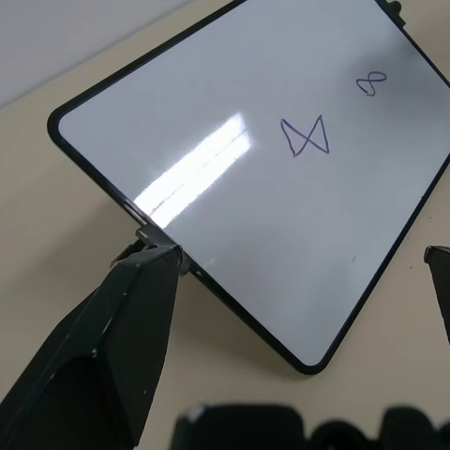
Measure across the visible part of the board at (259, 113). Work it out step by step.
Real size ≈ 19.3 cm
Edges: (176, 36), (398, 243)
Apparent size = √((398 - 176)² + (243 - 36)²) = 304 px
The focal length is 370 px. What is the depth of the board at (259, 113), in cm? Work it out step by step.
Depth = focal length · real size / apparent size = 370 · 19.3 / 304 = 23.5 cm
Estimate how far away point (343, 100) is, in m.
0.261
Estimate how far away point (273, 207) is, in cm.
21.7
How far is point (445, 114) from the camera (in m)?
0.313
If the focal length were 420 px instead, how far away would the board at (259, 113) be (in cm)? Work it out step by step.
Depth = focal length · real size / apparent size = 420 · 19.3 / 304 = 26.7 cm
